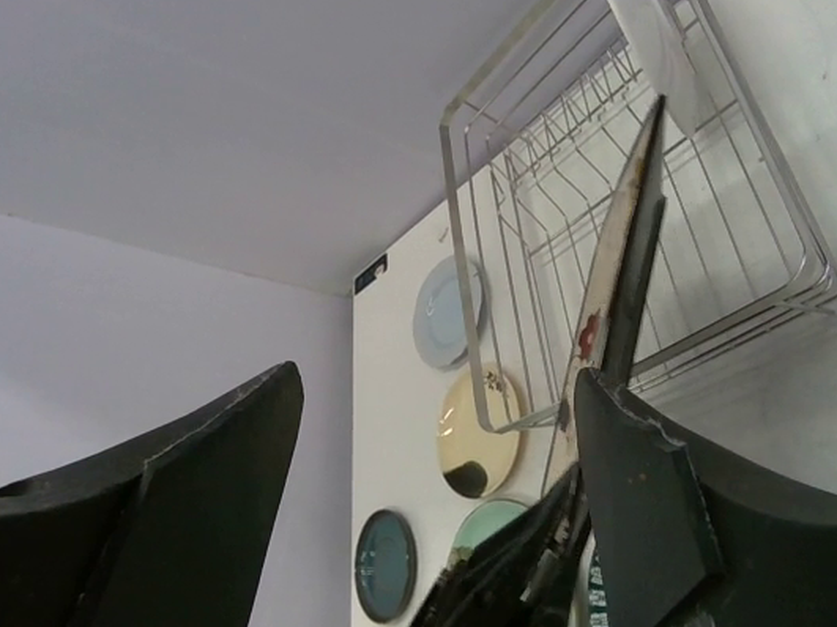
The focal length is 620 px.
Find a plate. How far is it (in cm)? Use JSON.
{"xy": [386, 547], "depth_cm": 82.1}
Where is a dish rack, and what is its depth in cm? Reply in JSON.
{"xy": [541, 129], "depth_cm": 74.8}
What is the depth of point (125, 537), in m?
0.071
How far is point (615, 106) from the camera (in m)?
0.655
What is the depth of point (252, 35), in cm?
63.9
